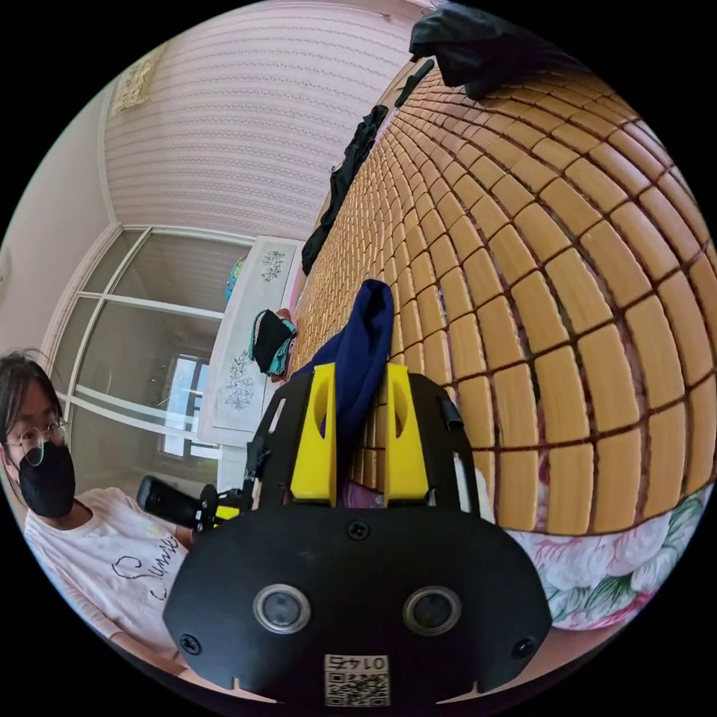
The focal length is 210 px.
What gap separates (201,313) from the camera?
4.427 ft

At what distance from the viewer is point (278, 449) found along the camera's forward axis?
2.76 inches

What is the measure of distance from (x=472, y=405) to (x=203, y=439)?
1.457 meters

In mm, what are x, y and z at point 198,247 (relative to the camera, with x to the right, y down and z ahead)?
(-1599, -1191, 1560)

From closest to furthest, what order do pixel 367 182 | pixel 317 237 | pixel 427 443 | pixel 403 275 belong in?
1. pixel 427 443
2. pixel 403 275
3. pixel 367 182
4. pixel 317 237

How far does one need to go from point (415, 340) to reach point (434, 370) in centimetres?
3.3

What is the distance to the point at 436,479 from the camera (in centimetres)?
6.1

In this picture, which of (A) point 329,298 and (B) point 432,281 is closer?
(B) point 432,281

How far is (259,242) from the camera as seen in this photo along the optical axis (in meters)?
1.595

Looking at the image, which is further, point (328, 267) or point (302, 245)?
point (302, 245)

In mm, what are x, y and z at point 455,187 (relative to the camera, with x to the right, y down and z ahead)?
(83, -149, 126)

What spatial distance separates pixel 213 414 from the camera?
111.2cm

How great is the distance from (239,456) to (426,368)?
1379 millimetres

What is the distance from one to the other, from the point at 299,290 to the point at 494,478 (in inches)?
57.54

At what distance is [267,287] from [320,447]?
5.538ft

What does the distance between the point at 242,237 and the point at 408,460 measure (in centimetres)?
230.3

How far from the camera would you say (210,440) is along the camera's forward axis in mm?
1063

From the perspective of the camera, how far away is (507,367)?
87 mm

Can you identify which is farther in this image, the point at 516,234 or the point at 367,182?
the point at 367,182

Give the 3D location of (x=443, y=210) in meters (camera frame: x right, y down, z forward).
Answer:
(0.073, -0.131, 0.140)

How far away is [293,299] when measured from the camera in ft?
4.860

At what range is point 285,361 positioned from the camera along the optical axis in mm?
895

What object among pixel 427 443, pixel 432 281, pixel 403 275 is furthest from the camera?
pixel 403 275
